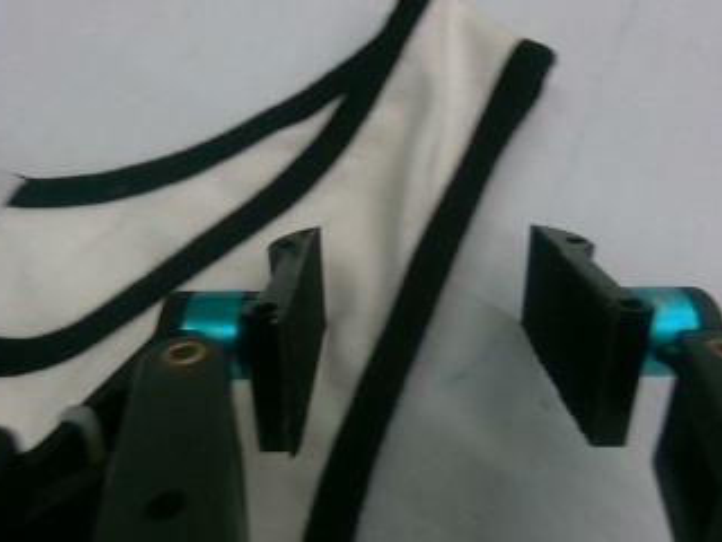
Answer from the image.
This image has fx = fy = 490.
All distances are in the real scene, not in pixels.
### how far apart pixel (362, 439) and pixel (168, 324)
4.6 cm.

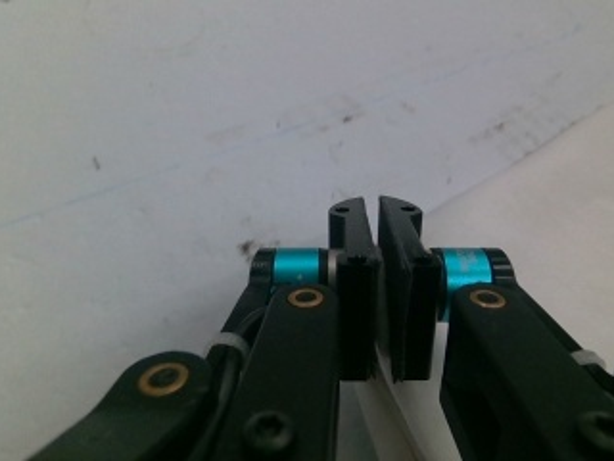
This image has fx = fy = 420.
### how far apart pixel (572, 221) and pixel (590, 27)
20.2 cm.

